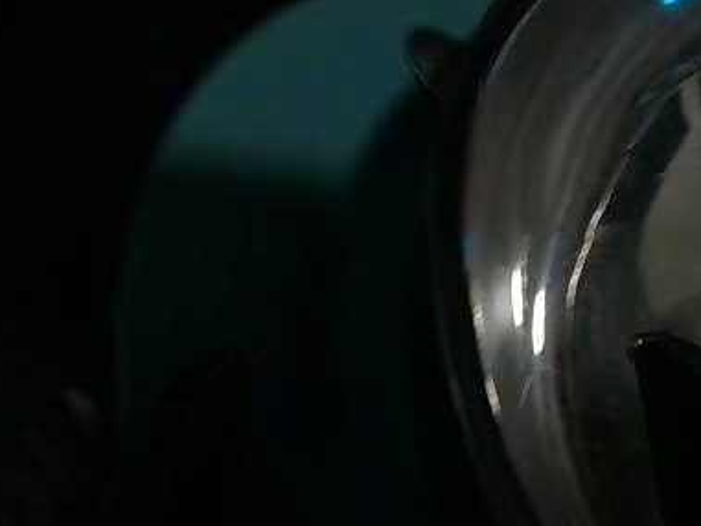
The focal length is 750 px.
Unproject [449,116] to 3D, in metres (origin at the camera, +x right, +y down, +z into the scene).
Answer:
(0.014, -0.020, 0.102)

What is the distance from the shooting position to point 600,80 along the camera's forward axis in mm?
126

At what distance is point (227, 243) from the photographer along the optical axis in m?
0.134

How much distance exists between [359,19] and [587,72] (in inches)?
2.34

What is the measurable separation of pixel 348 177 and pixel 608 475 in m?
0.073

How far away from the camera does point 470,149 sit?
0.326ft

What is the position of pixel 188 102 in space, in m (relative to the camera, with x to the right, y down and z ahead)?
(-0.031, -0.031, 0.147)

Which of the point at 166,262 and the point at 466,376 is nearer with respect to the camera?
the point at 466,376

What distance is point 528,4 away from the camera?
0.364 feet

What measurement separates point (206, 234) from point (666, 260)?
8.3 centimetres

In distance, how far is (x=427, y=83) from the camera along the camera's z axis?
16.2 cm

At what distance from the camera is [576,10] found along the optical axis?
118mm

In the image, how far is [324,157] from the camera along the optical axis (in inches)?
5.81

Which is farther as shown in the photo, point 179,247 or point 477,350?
point 179,247

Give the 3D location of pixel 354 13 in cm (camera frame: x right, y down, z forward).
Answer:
(0.1, -5.4, 16.5)

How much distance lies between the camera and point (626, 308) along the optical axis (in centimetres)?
12.7

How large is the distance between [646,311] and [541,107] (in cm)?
4.1

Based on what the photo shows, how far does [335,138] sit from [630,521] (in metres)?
0.088

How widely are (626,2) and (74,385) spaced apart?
11.1 cm

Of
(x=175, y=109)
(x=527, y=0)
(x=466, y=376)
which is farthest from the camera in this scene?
(x=175, y=109)

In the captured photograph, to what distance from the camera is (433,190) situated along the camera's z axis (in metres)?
0.096

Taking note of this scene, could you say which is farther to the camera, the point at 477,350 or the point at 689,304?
the point at 689,304

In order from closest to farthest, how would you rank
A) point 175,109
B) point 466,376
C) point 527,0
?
point 466,376, point 527,0, point 175,109
